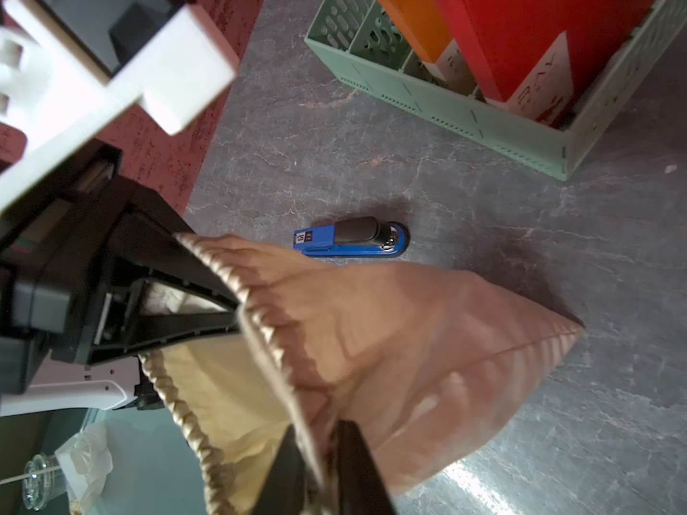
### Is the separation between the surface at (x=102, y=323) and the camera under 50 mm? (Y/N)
N

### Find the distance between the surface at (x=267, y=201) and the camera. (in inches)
The depth is 21.0 in.

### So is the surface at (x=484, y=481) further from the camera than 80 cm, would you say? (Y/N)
N

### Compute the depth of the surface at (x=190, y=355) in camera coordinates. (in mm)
The camera is 156 mm from the surface at (x=190, y=355).

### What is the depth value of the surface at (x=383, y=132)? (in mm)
Roughly 435 mm.

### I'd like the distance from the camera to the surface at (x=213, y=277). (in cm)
Its depth is about 13.7 cm.

